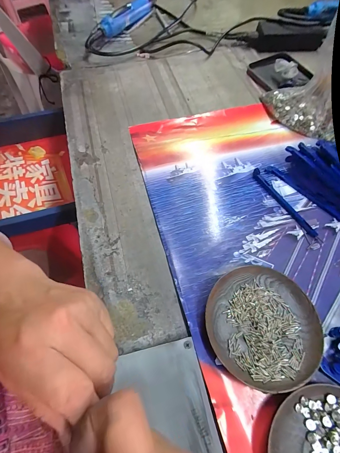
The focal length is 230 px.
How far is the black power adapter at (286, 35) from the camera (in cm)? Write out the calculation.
Edge pixels: (256, 30), (325, 36)
Physical size ≈ 14.8 cm
Apparent size = sqrt((325 - 256)^2 + (36 - 30)^2) = 69 px
Depth = focal length * physical size / apparent size = 230 * 14.8 / 69 = 49.3 cm
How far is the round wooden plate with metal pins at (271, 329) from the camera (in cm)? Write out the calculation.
Edge pixels: (262, 265), (263, 392)
Physical size ≈ 13.4 cm
Apparent size = sqrt((263 - 262)^2 + (392 - 265)^2) = 127 px
Depth = focal length * physical size / apparent size = 230 * 13.4 / 127 = 24.3 cm
